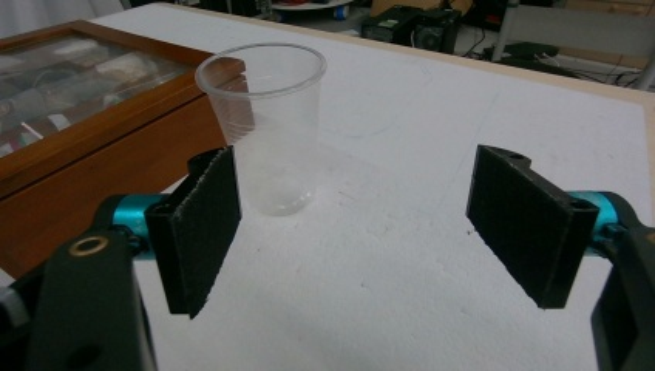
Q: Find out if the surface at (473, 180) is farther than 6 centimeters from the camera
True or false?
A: true
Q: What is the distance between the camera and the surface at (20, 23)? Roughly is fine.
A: approx. 140 centimeters
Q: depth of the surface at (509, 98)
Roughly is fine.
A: approx. 34 centimeters
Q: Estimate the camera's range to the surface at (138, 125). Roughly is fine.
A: approx. 21 centimeters
